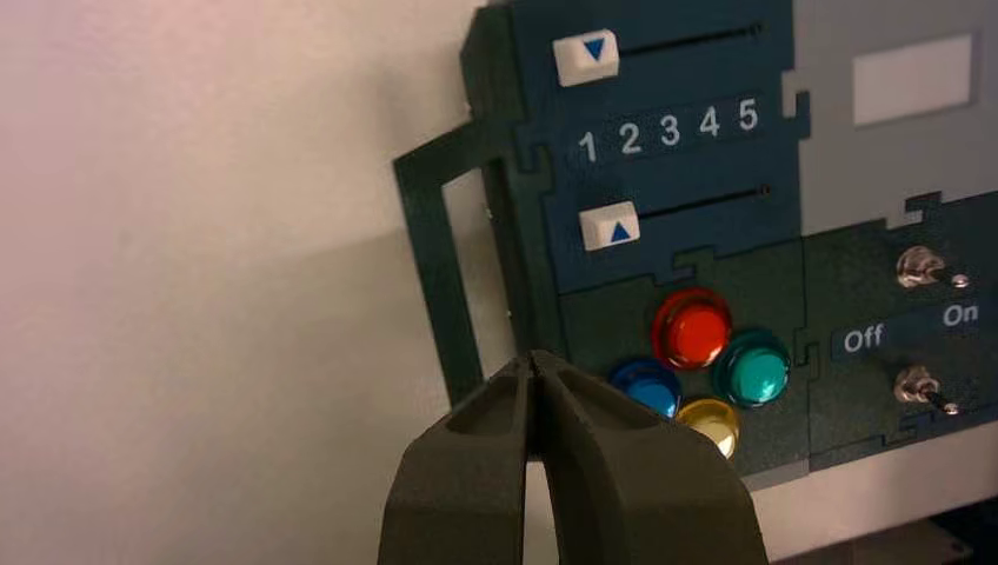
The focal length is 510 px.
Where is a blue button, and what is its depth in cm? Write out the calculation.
Location: (644, 386)
Opposite edges: (618, 364), (681, 400)
Span in the image = sqrt((681 - 618)**2 + (400 - 364)**2) = 73 px
True span ~ 2.8 cm
Depth = focal length * true span / span in the image = 510 * 2.8 / 73 = 19.6 cm
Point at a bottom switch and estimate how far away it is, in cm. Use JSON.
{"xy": [920, 389], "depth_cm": 21.9}
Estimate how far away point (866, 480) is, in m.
0.342
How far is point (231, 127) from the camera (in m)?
0.233
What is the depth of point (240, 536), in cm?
28.1
